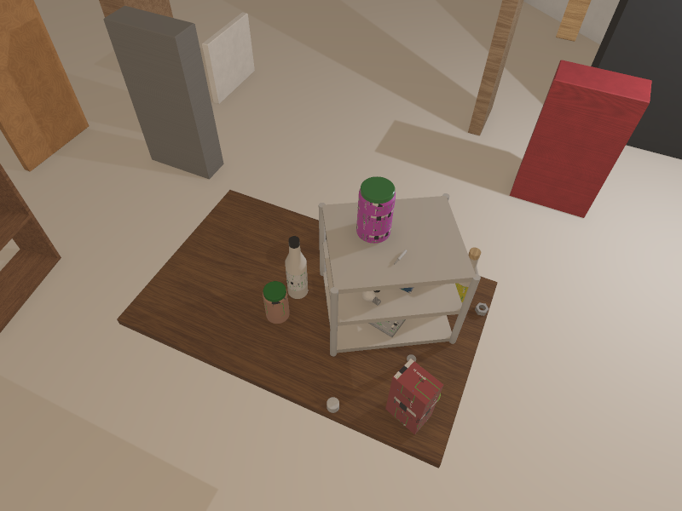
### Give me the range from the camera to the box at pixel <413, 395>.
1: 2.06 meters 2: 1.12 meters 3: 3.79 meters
2

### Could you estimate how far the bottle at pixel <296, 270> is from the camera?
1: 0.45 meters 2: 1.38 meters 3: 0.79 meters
2

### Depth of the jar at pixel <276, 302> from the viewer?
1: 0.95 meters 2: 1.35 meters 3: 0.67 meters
2

